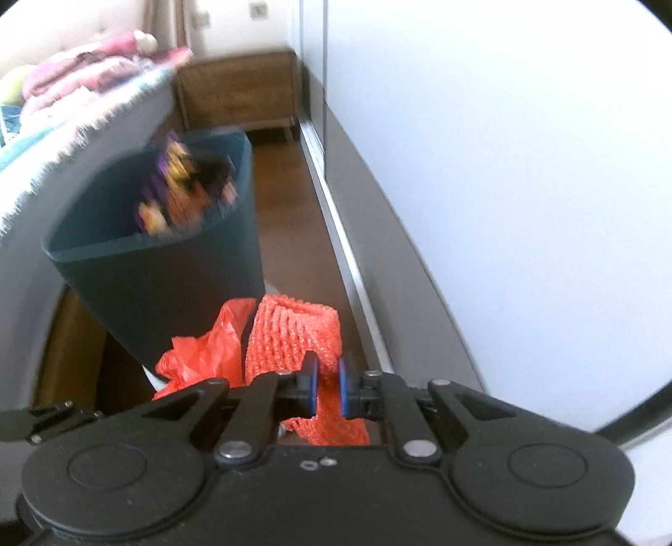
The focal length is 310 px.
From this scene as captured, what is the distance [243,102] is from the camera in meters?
1.025

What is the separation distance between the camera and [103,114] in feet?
1.523

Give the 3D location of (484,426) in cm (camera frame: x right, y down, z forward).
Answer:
(3.5, 3.2, 6.2)

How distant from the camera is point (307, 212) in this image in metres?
0.918

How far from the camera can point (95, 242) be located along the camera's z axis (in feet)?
1.001

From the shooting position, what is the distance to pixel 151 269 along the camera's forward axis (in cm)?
24.5

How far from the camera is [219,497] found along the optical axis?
4.2 cm

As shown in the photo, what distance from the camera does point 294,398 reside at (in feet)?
0.301

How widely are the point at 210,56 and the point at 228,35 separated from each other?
5.25 inches

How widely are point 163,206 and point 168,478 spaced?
38.5 centimetres

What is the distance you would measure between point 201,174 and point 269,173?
0.797 meters

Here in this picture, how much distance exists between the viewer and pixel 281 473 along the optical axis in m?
0.050

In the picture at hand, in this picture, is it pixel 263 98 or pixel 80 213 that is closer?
pixel 80 213

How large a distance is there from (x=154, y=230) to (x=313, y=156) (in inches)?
29.61

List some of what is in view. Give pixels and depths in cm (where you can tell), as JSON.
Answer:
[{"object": "wooden nightstand", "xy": [239, 92], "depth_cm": 99.0}, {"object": "dark wood floor", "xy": [293, 234], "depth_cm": 85.4}, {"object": "red foam fruit net", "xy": [293, 336]}, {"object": "fringed cover", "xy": [84, 139], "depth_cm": 40.5}, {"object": "white wardrobe wall", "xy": [504, 167]}]

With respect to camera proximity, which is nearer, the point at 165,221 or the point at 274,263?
the point at 165,221

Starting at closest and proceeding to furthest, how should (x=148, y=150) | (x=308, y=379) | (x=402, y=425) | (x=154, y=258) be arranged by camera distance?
(x=402, y=425), (x=308, y=379), (x=154, y=258), (x=148, y=150)

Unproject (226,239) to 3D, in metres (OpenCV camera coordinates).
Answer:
(-0.095, -0.043, 0.267)
